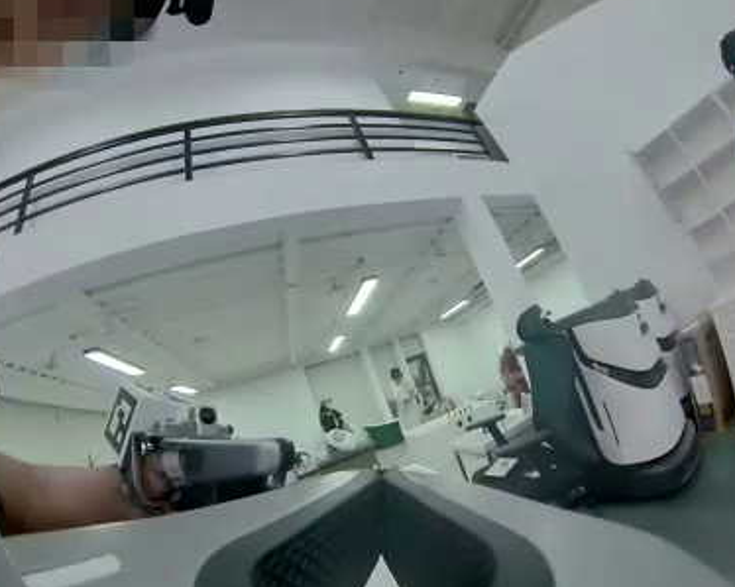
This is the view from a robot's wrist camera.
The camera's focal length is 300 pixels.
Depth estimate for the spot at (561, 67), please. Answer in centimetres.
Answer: approximately 218 centimetres
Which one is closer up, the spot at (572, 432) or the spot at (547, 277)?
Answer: the spot at (572, 432)
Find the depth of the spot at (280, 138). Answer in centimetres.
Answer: approximately 252 centimetres
